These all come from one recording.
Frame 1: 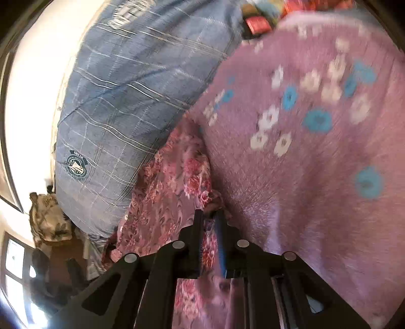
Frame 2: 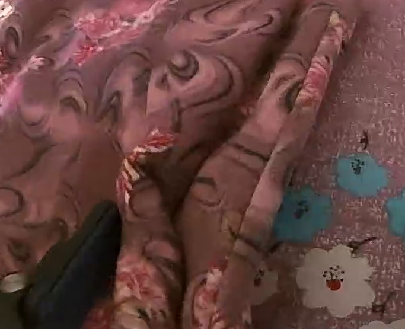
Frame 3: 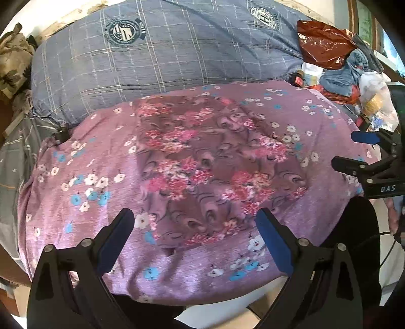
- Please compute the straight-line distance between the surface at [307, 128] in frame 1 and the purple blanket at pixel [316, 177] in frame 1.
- 3.6 cm
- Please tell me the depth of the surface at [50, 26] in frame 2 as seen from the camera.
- 19.9 cm
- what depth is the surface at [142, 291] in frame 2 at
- 9.2 cm
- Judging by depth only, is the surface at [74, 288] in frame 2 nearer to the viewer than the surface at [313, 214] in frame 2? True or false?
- true
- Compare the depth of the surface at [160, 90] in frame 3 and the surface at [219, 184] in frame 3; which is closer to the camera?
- the surface at [219, 184] in frame 3
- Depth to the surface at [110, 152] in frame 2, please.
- 13.0 cm
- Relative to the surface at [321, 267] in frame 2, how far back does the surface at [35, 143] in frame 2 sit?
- 3.1 cm
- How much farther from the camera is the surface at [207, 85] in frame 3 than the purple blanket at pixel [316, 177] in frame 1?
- 37.9 cm
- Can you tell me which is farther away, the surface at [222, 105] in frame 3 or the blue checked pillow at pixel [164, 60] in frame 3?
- the blue checked pillow at pixel [164, 60] in frame 3
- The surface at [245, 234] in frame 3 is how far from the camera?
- 17.5 cm
